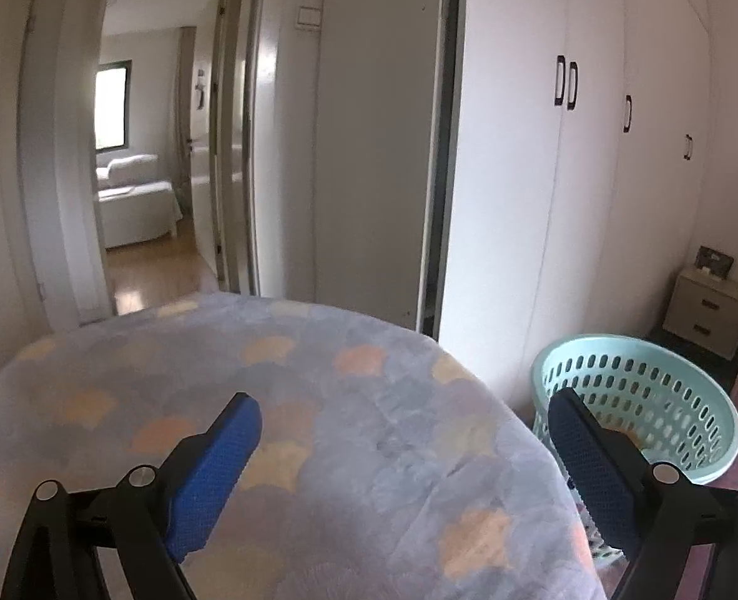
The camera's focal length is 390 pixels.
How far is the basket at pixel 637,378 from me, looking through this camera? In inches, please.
16.9
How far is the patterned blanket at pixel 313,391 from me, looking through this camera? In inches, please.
12.9
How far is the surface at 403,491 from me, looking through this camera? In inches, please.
9.2
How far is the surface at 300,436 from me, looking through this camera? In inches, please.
10.9
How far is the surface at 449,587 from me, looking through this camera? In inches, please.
6.7
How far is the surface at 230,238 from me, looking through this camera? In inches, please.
88.4
